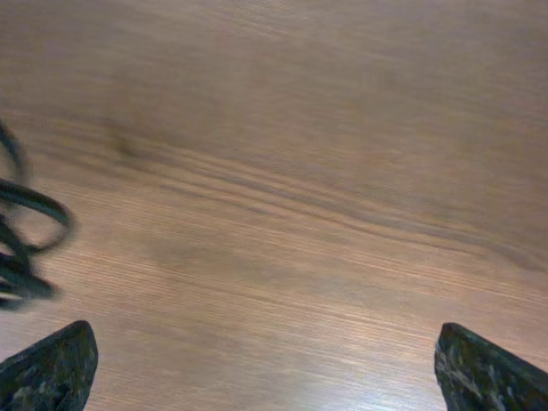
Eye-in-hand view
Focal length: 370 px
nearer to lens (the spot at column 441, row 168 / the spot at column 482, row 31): spot at column 441, row 168
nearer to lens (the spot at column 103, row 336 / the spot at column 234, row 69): spot at column 103, row 336
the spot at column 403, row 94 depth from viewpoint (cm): 36.3
